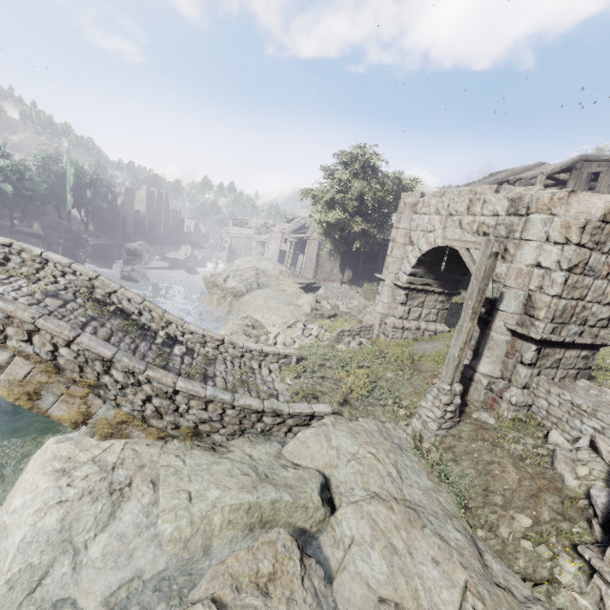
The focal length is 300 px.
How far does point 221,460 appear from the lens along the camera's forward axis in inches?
258

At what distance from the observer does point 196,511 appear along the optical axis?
5277 mm

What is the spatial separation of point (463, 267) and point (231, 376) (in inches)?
403

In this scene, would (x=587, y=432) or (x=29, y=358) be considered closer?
(x=29, y=358)

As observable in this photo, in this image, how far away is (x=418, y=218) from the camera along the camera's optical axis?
1227 cm

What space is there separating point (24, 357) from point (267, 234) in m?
63.9

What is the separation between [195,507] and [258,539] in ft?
4.13

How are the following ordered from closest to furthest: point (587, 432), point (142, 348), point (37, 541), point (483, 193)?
point (37, 541) → point (587, 432) → point (142, 348) → point (483, 193)

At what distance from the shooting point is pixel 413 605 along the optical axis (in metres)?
4.49

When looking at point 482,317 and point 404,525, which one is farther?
point 482,317

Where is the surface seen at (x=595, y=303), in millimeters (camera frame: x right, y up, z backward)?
(7430, 37, -7809)

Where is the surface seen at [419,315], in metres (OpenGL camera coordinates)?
(5.03, -0.48, -13.36)

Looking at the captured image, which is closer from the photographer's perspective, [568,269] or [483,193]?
[568,269]

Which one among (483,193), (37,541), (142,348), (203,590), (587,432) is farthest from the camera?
(483,193)

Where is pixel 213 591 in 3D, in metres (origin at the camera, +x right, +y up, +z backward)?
(-1.32, -4.12, -4.39)

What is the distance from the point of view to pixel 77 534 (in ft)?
17.3

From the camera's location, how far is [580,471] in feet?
19.7

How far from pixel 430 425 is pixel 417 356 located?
391 cm

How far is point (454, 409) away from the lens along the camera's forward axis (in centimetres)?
750

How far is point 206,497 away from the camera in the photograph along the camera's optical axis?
5.50 meters

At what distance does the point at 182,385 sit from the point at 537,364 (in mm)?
8800

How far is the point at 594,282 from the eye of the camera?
7.57 meters

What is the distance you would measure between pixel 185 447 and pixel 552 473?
25.5ft
